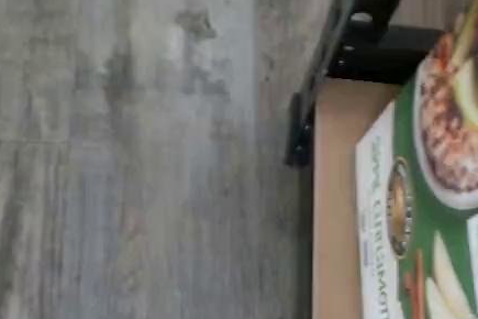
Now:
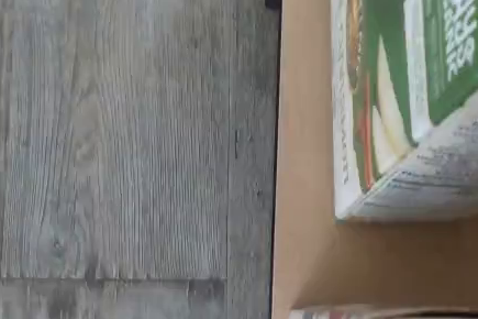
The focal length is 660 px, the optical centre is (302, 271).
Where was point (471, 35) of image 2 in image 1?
out of view
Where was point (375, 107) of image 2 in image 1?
[430, 278]
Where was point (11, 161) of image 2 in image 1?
[63, 294]
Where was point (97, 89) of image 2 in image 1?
[141, 231]
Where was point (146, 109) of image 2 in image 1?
[183, 248]
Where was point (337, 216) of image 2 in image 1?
out of view
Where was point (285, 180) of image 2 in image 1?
[321, 315]
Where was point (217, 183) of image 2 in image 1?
[244, 310]
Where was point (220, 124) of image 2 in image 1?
[247, 261]
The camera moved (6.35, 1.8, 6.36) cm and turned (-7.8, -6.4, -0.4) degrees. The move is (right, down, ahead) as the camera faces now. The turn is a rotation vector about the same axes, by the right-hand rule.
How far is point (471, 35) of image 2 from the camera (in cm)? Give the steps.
Same point in image 1: out of view, so can't triangulate
Estimated depth ~ 12.9 cm
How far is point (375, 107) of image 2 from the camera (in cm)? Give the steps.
Same point in image 1: (430, 278)
Lens distortion: small
Without the rotation = (430, 278) rotated by (7.8, 6.4, 0.4) degrees = (510, 188)
Disparity in x = 510 - 375 = 135 px
Pixels from centre = 510 - 302 = 208 px
Depth = (focal length * move right - pixels from centre * move ahead) / disparity = (660 * 6.35 - 208 * 6.36) / 135 = (4191 - 1322.88) / 135 = 2868.12 / 135 = 21.2 cm
